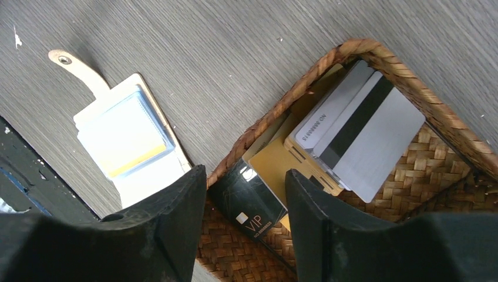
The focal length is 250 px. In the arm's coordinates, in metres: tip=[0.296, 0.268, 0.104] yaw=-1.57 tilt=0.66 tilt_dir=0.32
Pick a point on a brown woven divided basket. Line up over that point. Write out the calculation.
Brown woven divided basket: at (441, 179)
Where the gripper would land: (255, 155)
Error right in the image ≈ 0.145 m
Error up in the image ≈ -0.029 m
Image right, in the arm's axes = (cos(yaw), sin(yaw)) = (cos(-1.57), sin(-1.57)) = (0.001, -1.000)
Image up, in the arm's axes = (-sin(yaw), cos(yaw)) = (1.000, 0.001)
Move = error right * image right + error up * image up = 0.145 * (0.001, -1.000) + (-0.029) * (1.000, 0.001) = (-0.029, -0.145) m
Goal = tip + move = (0.296, 0.268) + (-0.029, -0.145) = (0.267, 0.123) m
Length of the move = sqrt((-0.029)^2 + (-0.145)^2) = 0.148 m
Lined up before the move (within 0.02 m)? 0.148 >= 0.02, so no
